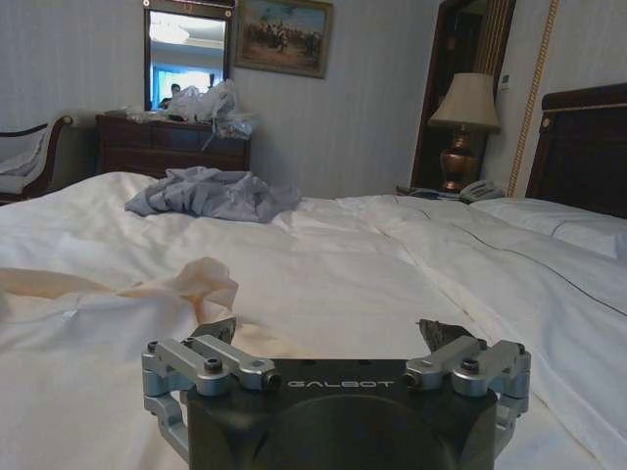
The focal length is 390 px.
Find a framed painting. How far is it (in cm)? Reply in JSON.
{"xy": [284, 34], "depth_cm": 333.7}
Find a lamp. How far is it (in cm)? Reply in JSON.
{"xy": [466, 110], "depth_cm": 226.2}
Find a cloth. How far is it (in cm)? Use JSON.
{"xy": [197, 191], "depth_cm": 112.2}
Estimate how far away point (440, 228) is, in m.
0.998
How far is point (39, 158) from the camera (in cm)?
272.0
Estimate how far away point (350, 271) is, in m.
0.764
